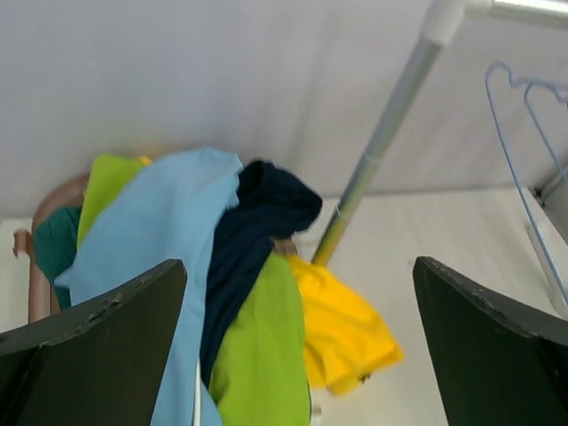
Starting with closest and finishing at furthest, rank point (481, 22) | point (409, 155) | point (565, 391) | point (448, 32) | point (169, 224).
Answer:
point (565, 391) → point (448, 32) → point (169, 224) → point (481, 22) → point (409, 155)

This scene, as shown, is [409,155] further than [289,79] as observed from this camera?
Yes

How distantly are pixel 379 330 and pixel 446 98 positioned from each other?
40.7cm

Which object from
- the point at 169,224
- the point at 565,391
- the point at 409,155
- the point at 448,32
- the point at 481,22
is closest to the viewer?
the point at 565,391

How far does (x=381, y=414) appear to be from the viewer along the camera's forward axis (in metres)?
0.572

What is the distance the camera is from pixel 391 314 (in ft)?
2.212

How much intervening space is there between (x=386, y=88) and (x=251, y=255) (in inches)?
13.72

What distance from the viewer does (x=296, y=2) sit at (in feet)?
1.611

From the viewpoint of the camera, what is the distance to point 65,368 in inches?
3.00

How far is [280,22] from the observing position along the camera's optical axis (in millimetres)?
507

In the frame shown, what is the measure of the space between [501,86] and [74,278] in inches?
27.86

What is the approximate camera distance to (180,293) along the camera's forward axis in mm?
145

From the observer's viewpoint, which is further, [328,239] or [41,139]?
[41,139]

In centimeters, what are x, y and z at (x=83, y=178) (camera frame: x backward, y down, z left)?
(-63.2, -5.4, 31.1)

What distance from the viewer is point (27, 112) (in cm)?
54.5

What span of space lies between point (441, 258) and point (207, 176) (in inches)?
19.73

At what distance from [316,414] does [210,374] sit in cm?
21.8

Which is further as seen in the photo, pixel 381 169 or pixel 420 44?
pixel 381 169

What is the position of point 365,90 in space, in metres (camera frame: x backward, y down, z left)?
(-0.617, -0.191, -0.127)

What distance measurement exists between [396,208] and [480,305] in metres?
0.761

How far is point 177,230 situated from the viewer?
0.441 metres

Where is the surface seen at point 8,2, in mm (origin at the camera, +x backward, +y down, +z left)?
(-438, -223, 292)

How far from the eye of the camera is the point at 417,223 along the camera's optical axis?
813 millimetres
